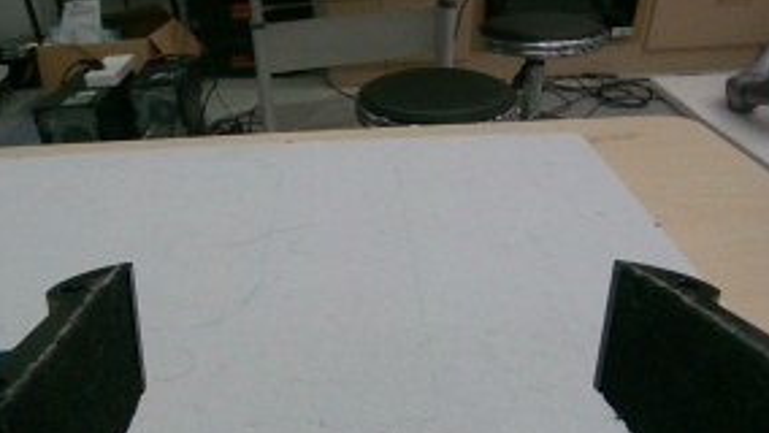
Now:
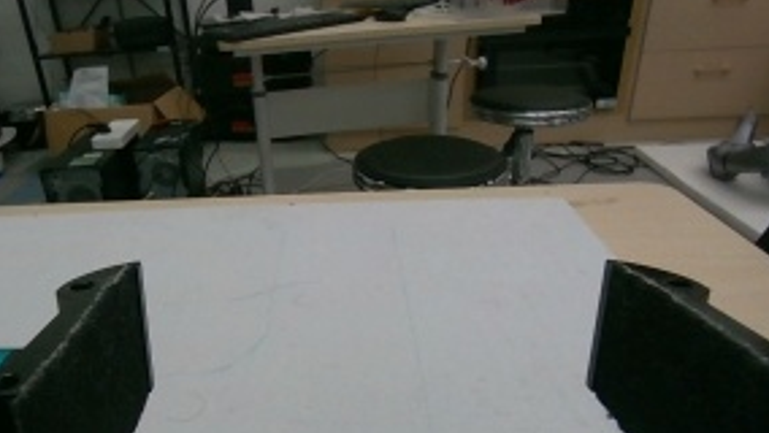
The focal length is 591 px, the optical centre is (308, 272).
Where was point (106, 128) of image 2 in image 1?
[100, 64]
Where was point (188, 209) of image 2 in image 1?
[179, 150]
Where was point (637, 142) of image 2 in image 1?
[652, 73]
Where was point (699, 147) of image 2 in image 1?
[718, 78]
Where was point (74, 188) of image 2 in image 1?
[69, 128]
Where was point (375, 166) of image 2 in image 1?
[377, 101]
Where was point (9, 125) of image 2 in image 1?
[1, 63]
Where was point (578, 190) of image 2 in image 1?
[593, 125]
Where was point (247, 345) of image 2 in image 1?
[240, 296]
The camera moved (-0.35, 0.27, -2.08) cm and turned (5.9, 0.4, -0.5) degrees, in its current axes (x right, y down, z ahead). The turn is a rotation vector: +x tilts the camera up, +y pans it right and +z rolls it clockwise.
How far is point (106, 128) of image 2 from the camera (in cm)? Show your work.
Match in image 1: (100, 64)
Lens distortion: small
Corrected for the turn = (100, 64) rotated by (-5.9, -0.4, 0.5) degrees = (103, 128)
Parallax in x = 103 - 106 = -3 px, too small to triangulate
Estimated depth ≈ 176.4 cm
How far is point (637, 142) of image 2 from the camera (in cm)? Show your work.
Match in image 1: (652, 73)
Lens distortion: small
Corrected for the turn = (652, 73) rotated by (-5.9, -0.4, 0.5) degrees = (638, 142)
Parallax in x = 638 - 637 = 1 px, too small to triangulate
Estimated depth ≈ 254.1 cm
